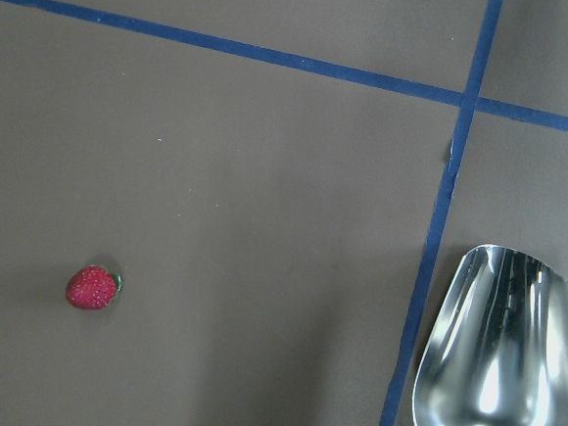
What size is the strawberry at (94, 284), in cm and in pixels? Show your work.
Actual span ≈ 3.0 cm
Edges: (83, 308), (103, 268)
Apparent span = √((103 - 83)² + (308 - 268)²) = 45 px
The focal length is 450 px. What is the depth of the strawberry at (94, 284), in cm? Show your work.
Distance from the camera = focal length · actual span / apparent span = 450 · 3.0 / 45 = 30.0 cm
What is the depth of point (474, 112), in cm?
32.0
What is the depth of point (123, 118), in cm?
34.5
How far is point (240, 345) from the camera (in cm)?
32.6
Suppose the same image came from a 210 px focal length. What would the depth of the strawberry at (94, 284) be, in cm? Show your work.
Distance from the camera = focal length · actual span / apparent span = 210 · 3.0 / 45 = 14.0 cm
